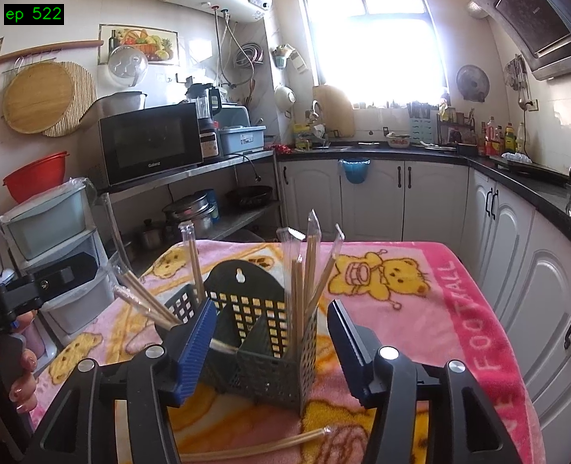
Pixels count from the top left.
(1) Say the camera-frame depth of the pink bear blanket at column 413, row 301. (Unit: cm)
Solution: about 39.0 cm
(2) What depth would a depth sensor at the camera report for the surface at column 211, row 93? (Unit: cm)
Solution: about 110.0 cm
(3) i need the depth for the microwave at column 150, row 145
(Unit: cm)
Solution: about 77.7 cm
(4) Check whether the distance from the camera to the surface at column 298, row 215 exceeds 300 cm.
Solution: no
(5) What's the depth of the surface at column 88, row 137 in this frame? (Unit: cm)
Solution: about 69.8 cm
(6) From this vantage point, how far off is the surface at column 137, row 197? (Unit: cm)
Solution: about 114.3 cm
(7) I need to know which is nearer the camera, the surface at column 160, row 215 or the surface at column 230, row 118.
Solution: the surface at column 160, row 215
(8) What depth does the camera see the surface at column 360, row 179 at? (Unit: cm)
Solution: about 139.8 cm
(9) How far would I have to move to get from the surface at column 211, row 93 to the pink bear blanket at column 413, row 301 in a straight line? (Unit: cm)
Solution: about 126.9 cm
